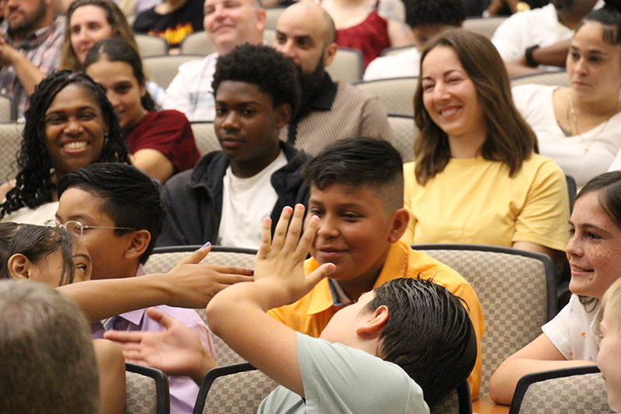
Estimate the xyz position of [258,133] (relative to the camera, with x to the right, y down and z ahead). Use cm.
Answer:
(-18, -26, 567)

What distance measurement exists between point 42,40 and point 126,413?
6.13 metres

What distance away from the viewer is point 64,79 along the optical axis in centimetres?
559

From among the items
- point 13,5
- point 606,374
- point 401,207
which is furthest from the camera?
point 13,5

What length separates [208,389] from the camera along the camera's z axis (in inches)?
120

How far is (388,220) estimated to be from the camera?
13.2 feet

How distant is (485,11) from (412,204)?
6.97 m

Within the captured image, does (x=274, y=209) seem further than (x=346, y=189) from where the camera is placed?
Yes

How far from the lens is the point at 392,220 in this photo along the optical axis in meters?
4.05

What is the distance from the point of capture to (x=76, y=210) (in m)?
4.03

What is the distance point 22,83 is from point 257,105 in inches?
107

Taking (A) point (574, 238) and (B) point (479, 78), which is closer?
(A) point (574, 238)

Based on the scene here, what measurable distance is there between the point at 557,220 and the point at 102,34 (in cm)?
341

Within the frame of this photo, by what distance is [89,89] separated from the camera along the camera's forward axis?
5609 millimetres

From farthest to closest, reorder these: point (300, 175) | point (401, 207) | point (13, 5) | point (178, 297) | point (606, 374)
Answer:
1. point (13, 5)
2. point (300, 175)
3. point (401, 207)
4. point (178, 297)
5. point (606, 374)

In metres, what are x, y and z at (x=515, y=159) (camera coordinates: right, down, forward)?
(0.69, -0.16, 5.38)

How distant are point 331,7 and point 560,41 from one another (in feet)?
7.45

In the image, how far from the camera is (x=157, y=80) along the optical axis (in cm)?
912

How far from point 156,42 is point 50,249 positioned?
22.9 feet

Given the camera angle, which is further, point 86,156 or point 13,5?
point 13,5

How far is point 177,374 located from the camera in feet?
11.3

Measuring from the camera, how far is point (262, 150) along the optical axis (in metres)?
5.68

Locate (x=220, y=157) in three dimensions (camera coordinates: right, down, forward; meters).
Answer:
(-0.33, -0.19, 5.95)
